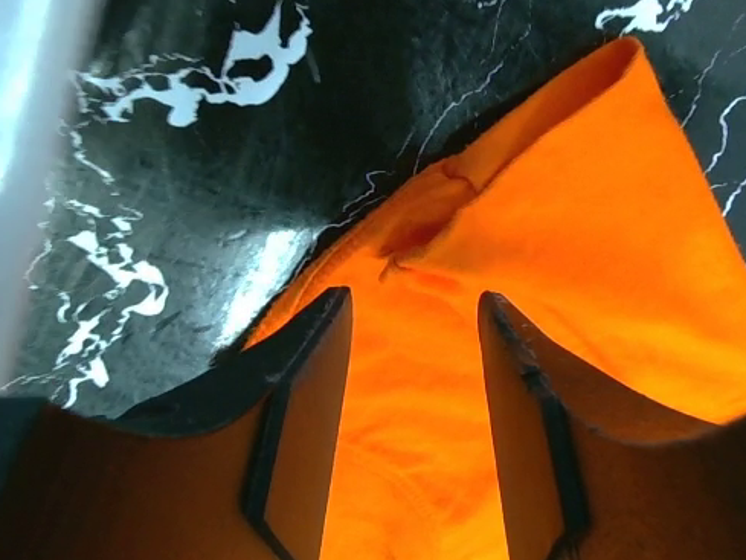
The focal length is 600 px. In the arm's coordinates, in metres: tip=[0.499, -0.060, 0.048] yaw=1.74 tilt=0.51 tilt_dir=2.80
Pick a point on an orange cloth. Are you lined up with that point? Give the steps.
Orange cloth: pixel (578, 211)
Spot straight below the gripper: (391, 258)
Error right in the image ~ 0.056 m
Error up in the image ~ 0.011 m
Image right, in the arm's axes = (cos(yaw), sin(yaw)) = (cos(1.74), sin(1.74)) = (-0.168, 0.986)
Image up, in the arm's axes = (-sin(yaw), cos(yaw)) = (-0.986, -0.168)
Move = error right * image right + error up * image up = 0.056 * (-0.168, 0.986) + 0.011 * (-0.986, -0.168) = (-0.020, 0.053) m
New position = tip + move = (0.499, -0.060) + (-0.020, 0.053) = (0.479, -0.007) m
Distance to move = sqrt((-0.020)**2 + 0.053**2) = 0.057 m
Lined up (within 0.02 m)? 0.057 >= 0.02, so no
